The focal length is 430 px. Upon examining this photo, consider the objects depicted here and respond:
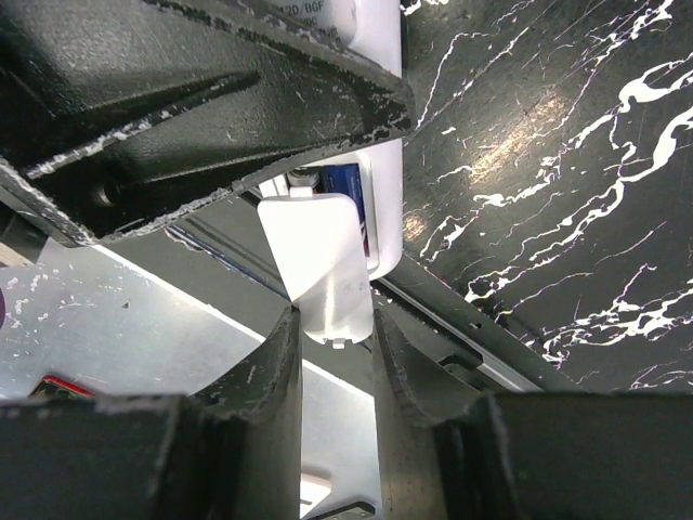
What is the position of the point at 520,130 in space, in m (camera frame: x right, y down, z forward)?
(0.107, -0.085, 0.266)

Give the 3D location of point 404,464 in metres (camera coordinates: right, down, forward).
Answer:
(0.009, 0.033, 0.069)

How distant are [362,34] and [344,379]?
394 mm

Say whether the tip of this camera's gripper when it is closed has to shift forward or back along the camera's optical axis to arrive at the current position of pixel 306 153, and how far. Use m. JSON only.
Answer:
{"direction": "back", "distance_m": 0.051}

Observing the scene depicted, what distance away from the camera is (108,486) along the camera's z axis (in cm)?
3.0

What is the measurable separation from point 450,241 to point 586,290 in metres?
0.125

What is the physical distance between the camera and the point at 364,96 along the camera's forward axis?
0.288 feet

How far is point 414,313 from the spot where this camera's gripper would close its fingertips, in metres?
0.238

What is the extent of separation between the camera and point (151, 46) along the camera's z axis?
7.7 centimetres

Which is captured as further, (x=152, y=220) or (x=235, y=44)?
(x=152, y=220)

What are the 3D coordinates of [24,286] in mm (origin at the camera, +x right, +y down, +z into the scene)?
(-305, 21, 392)

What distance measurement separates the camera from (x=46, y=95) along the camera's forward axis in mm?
84

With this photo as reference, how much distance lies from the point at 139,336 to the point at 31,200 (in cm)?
38.2

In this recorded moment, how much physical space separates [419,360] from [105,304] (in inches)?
15.44

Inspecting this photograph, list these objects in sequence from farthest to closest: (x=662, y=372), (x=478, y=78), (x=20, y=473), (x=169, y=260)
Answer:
(x=662, y=372)
(x=169, y=260)
(x=478, y=78)
(x=20, y=473)

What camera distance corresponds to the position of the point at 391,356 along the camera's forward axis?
9.9 cm

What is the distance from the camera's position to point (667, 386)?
0.419 meters

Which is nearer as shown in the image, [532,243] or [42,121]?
[42,121]

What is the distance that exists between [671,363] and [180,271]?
0.458m

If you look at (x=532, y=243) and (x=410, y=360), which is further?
(x=532, y=243)

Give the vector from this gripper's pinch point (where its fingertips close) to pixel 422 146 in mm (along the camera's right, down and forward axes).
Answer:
(49, -97, 129)

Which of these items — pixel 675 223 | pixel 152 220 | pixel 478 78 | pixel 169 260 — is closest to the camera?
pixel 152 220

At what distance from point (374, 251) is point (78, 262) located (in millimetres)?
329

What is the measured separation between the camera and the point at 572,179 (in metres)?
0.285

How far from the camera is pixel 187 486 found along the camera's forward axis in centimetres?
3.0

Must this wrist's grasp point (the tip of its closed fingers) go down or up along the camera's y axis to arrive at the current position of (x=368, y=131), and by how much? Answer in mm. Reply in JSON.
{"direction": "up", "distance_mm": 49}

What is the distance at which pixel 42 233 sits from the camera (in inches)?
3.81
